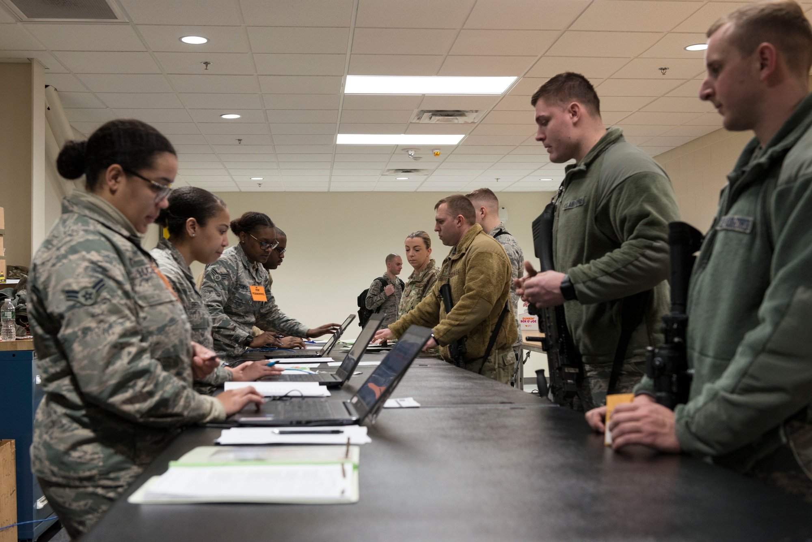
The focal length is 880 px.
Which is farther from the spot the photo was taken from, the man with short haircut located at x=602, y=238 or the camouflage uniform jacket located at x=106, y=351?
the man with short haircut
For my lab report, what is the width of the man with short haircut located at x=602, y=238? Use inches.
18 inches
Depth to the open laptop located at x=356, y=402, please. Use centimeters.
225 centimeters
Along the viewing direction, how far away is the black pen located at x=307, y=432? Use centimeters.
197 centimeters
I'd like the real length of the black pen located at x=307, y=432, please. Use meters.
0.16 meters
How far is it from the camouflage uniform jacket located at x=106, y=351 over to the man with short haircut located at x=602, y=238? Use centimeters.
141 centimeters
